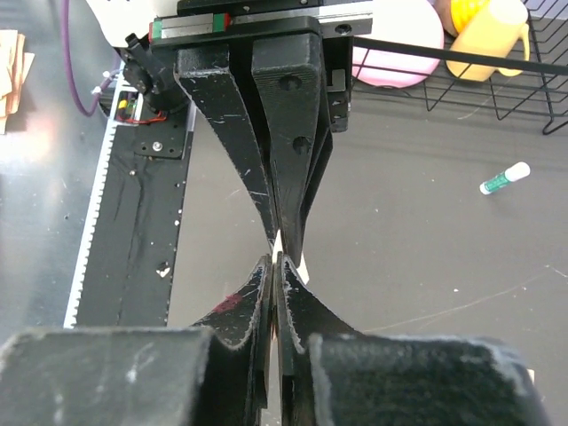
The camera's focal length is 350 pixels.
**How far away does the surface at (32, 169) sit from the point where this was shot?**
Maybe 493 mm.

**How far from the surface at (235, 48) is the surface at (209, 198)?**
It's about 401 mm.

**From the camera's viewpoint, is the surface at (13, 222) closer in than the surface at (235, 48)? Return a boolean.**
False

